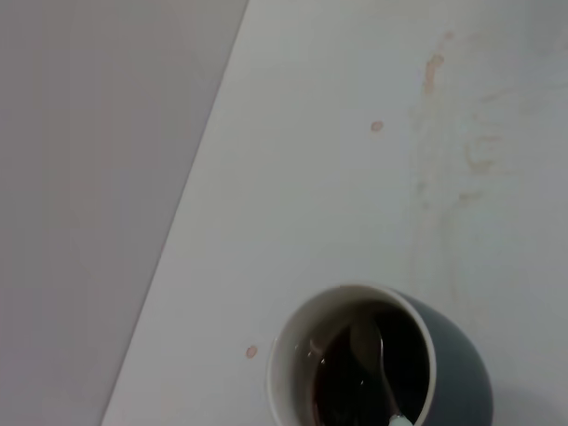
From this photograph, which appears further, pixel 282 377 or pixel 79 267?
pixel 79 267

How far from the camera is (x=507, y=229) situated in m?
0.329

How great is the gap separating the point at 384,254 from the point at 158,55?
250 mm

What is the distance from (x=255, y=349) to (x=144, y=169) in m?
0.172

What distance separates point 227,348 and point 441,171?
0.188 meters

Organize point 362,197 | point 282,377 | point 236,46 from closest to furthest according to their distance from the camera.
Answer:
1. point 282,377
2. point 362,197
3. point 236,46

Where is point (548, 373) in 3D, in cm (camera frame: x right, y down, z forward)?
(13.1, 8.0, 28.6)

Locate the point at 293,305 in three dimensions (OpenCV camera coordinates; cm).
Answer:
(0.7, 6.2, 38.2)

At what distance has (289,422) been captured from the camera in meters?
0.260

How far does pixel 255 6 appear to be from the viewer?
0.555 metres

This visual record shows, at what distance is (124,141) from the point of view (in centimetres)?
43.5

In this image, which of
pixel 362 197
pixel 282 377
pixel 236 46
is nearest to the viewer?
pixel 282 377

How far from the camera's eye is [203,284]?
432mm

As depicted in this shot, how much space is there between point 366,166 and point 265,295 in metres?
0.115

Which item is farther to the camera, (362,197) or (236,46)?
(236,46)

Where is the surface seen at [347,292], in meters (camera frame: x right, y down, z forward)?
(0.031, 0.038, 0.276)

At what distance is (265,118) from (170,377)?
22.0 centimetres

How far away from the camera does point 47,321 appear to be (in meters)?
0.382

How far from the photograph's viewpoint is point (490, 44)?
1.286 ft

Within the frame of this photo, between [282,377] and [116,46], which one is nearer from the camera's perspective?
[282,377]

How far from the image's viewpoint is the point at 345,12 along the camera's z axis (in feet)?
1.584

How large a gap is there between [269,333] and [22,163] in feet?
0.638

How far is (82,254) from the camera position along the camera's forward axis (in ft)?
1.326
